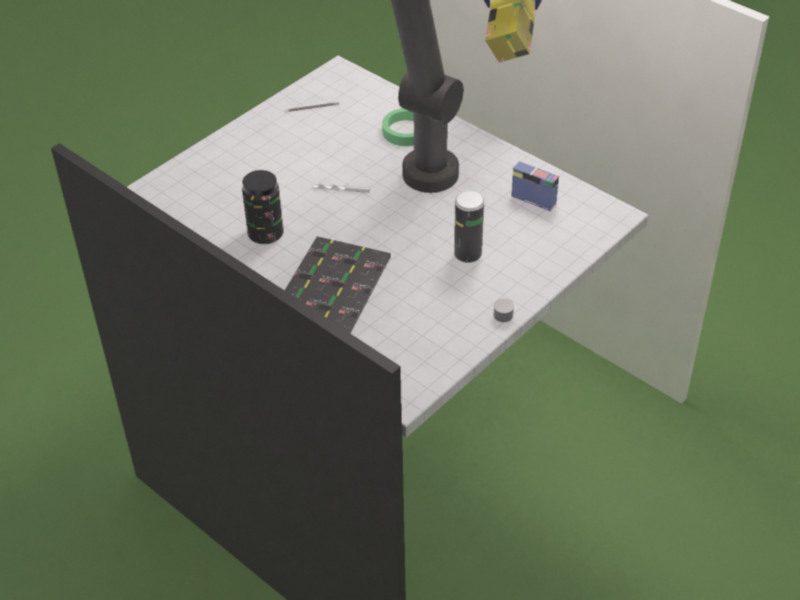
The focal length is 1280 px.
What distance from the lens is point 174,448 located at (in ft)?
9.043

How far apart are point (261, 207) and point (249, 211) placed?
2.9cm

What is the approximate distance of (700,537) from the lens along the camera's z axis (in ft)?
9.479

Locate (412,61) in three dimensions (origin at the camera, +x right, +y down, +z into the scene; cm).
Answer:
(2.2, -42.5, 228.3)

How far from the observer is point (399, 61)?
4.246 meters

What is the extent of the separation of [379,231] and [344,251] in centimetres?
9.3

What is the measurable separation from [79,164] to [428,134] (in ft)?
2.121

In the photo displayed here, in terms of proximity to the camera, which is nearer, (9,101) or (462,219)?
(462,219)

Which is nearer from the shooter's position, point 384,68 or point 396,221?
point 396,221

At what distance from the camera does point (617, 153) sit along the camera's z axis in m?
2.853

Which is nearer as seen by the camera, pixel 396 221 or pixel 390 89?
pixel 396 221

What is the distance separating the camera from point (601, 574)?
282.4 centimetres

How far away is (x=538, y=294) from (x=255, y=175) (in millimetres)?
558

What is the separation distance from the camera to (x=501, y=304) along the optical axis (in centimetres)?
224.7

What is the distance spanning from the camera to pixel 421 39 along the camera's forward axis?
7.322 feet

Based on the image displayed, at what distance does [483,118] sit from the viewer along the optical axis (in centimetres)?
309.9

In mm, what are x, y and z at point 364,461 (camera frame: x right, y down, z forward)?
(-60, 273, 2165)
